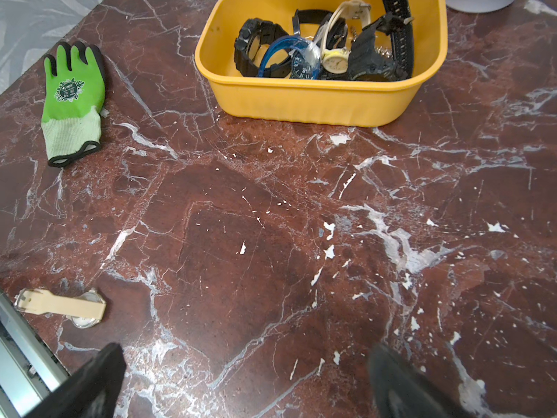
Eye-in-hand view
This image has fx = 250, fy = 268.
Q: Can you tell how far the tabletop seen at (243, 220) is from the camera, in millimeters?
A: roughly 259 millimeters
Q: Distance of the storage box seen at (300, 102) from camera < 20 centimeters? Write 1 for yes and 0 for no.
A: 0
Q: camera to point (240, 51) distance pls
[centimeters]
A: roughly 30.0 centimeters
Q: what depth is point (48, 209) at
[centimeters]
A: roughly 27.7 centimeters
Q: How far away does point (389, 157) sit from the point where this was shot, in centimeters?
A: roughly 28.2 centimeters
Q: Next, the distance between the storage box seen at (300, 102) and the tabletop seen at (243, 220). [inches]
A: roughly 5.1 inches
